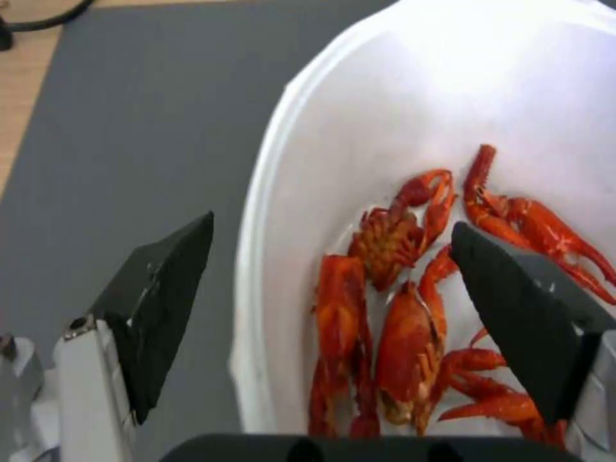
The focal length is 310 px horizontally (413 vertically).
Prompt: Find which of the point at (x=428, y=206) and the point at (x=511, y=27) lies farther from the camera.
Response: the point at (x=428, y=206)

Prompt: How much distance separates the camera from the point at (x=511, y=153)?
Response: 19 centimetres

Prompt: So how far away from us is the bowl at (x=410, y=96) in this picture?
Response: 18 centimetres

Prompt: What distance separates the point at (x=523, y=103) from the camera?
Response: 18 centimetres

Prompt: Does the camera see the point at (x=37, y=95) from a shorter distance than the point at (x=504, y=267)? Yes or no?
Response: no

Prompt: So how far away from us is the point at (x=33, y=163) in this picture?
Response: 23 centimetres

